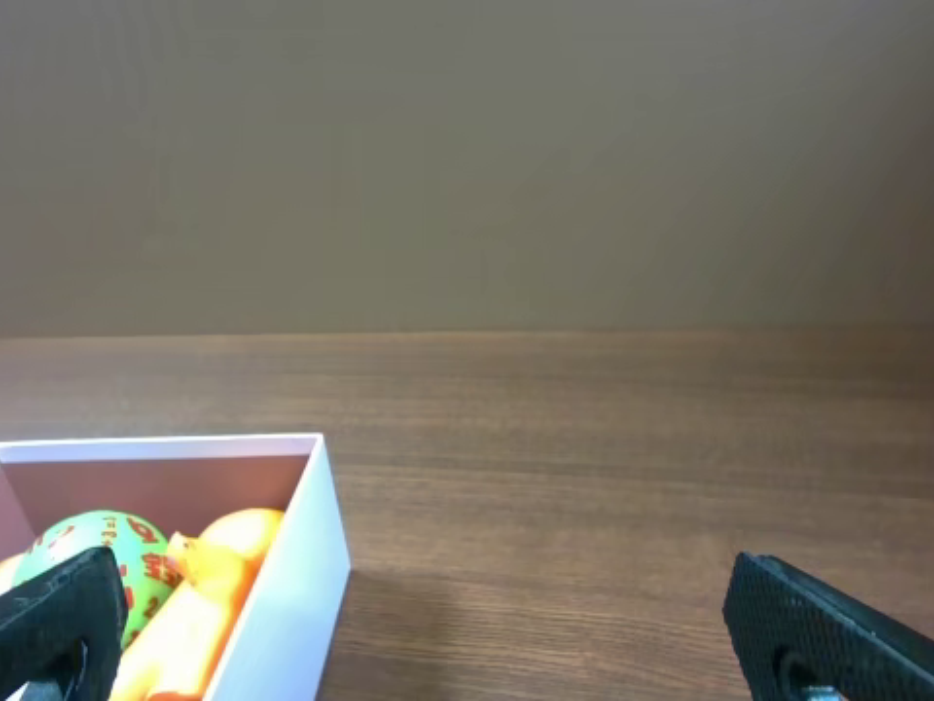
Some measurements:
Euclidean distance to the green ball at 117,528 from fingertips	0.231 meters
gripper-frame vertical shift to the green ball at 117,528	0.114 meters down
